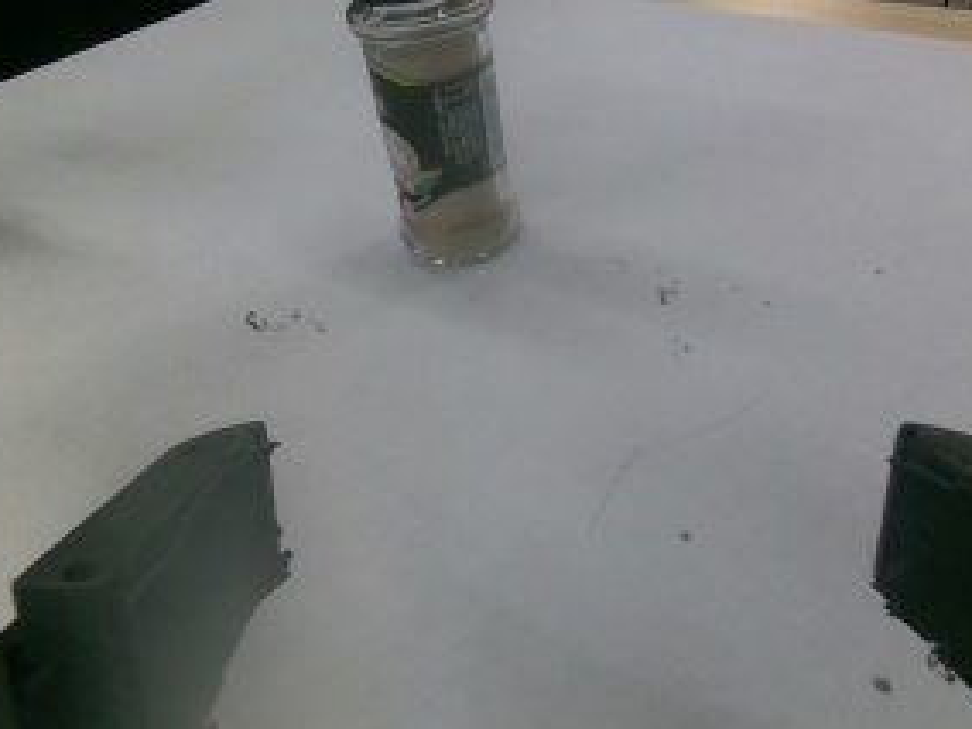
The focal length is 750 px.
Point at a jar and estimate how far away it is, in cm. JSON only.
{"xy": [422, 35], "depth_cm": 19.8}
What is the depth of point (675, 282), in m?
0.227
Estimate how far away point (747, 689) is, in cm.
13.7
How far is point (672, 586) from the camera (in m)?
0.154
